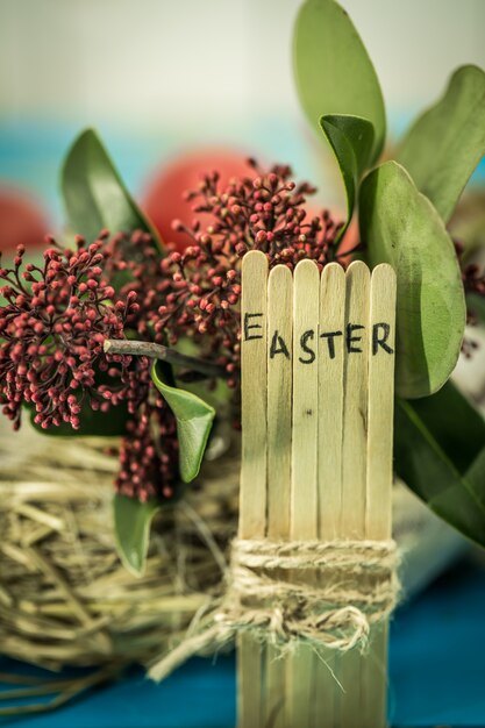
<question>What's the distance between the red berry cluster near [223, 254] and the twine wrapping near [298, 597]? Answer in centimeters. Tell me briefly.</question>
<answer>Roughly 7.9 centimeters.</answer>
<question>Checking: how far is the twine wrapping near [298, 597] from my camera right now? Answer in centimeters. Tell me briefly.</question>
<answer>About 28.6 centimeters from the camera.</answer>
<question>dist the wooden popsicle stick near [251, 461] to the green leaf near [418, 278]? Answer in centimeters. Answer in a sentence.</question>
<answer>It comes to 5.4 centimeters.</answer>
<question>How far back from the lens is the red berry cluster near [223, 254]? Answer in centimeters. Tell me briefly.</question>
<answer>Somewhere near 28.7 centimeters.</answer>
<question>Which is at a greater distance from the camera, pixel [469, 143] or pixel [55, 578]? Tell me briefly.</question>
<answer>Looks like pixel [55, 578].</answer>
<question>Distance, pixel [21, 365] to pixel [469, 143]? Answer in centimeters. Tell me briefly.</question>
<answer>Roughly 11.3 centimeters.</answer>
